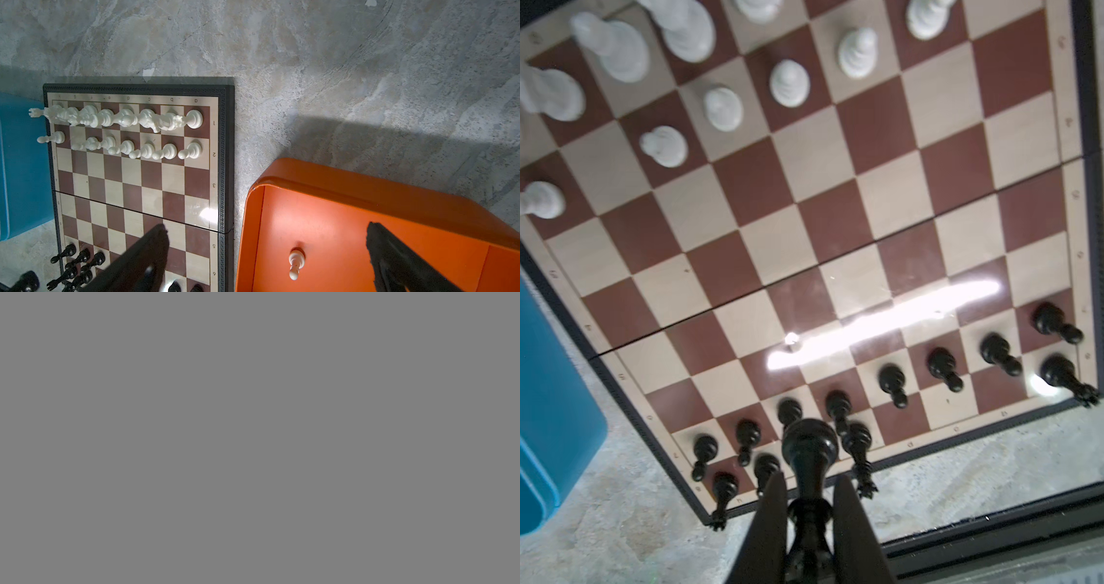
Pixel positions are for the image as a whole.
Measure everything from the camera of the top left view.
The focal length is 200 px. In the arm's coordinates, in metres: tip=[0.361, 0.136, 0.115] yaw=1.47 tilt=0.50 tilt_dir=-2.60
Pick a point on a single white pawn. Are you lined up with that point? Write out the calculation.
Single white pawn: at (295, 263)
Going straight down, the gripper lands at: (285, 191)
Offset right in the image ≈ -0.001 m
Offset up in the image ≈ -0.083 m
Image right, in the arm's axes = (cos(yaw), sin(yaw)) = (cos(1.47), sin(1.47)) = (0.101, 0.995)
Image up, in the arm's axes = (-sin(yaw), cos(yaw)) = (-0.995, 0.101)
Move = offset right * image right + offset up * image up = -0.001 * (0.101, 0.995) + (-0.083) * (-0.995, 0.101) = (0.082, -0.009) m
Goal = tip + move = (0.361, 0.136) + (0.082, -0.009) = (0.443, 0.127) m
Length of the move = sqrt(0.082^2 + (-0.009)^2) = 0.082 m
Lined up (within 0.02 m)? 0.082 >= 0.02, so no
